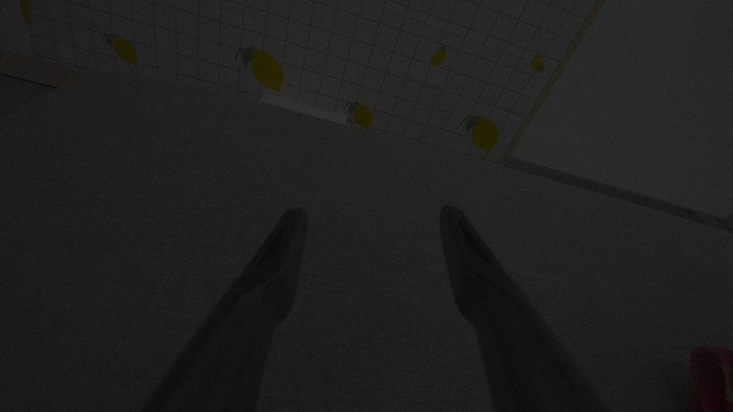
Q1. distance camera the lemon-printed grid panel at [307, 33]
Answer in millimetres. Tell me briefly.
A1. The camera is 722 mm from the lemon-printed grid panel at [307, 33].

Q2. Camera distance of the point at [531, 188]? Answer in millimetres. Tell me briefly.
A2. The point at [531, 188] sits about 378 mm away.

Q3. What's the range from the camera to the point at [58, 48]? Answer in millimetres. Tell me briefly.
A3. The point at [58, 48] sits about 733 mm away.

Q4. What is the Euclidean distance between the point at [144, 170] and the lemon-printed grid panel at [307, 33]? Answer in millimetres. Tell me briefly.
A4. About 601 mm, straight-line.

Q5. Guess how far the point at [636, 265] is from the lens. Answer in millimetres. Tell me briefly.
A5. It's about 310 mm away.

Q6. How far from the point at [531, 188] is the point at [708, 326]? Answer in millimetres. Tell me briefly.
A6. Around 187 mm, point to point.

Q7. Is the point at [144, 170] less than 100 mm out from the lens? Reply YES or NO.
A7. NO.

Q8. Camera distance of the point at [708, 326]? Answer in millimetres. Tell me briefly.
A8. It's 274 mm away.

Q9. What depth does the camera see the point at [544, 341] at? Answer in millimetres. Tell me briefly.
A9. 66 mm, roughly.

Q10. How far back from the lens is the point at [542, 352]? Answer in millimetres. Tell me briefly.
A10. Around 64 mm.

